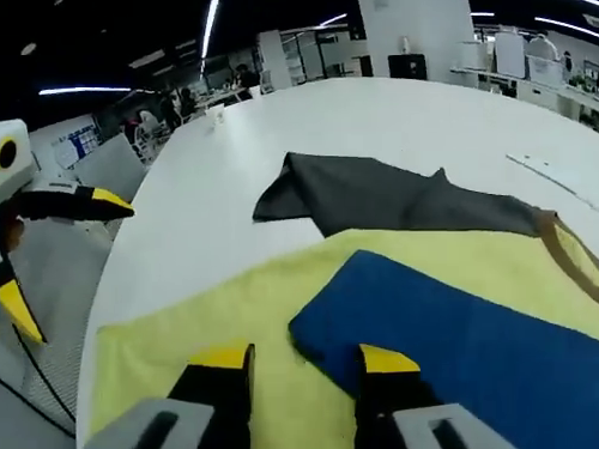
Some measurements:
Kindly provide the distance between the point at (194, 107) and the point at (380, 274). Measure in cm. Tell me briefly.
From the point at (194, 107) to the point at (380, 274) it is 515.4 cm.
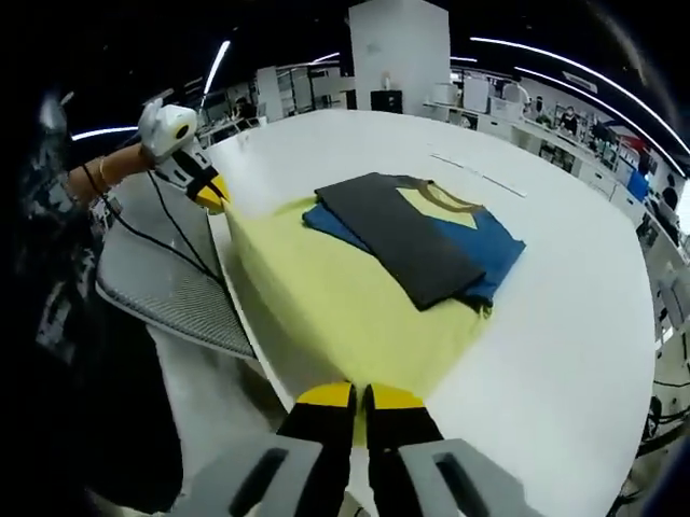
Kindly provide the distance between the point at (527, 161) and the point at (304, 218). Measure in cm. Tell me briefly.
From the point at (527, 161) to the point at (304, 218) it is 83.9 cm.
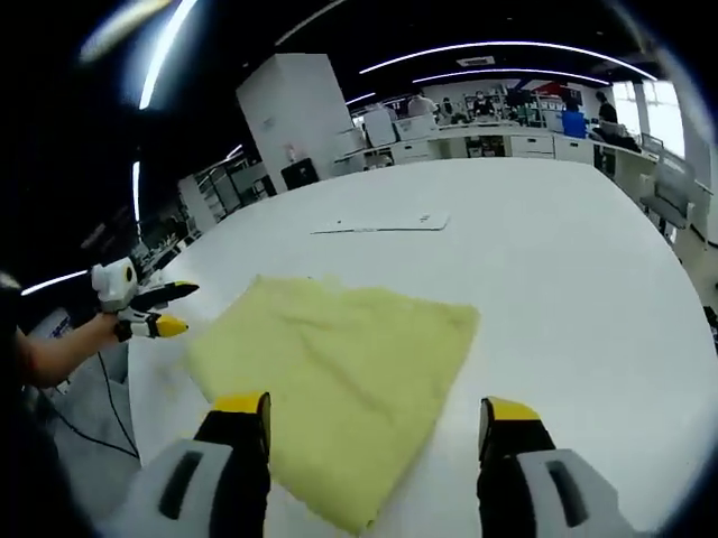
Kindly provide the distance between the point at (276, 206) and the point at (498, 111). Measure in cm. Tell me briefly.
From the point at (276, 206) to the point at (498, 111) it is 572.0 cm.
